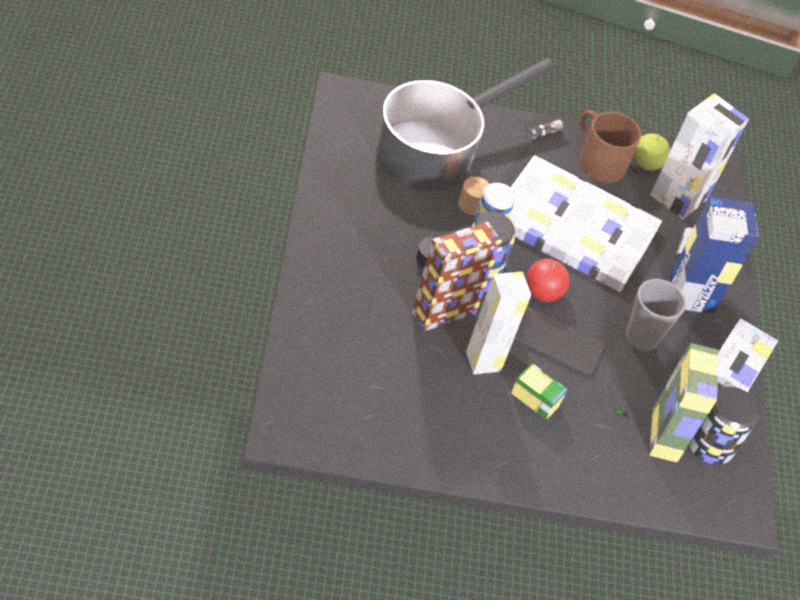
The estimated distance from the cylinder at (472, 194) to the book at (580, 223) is 0.2 metres.
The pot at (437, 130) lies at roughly 2.3 metres from the camera.
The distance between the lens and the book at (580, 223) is 2.2 metres.
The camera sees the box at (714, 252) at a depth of 2.1 metres.
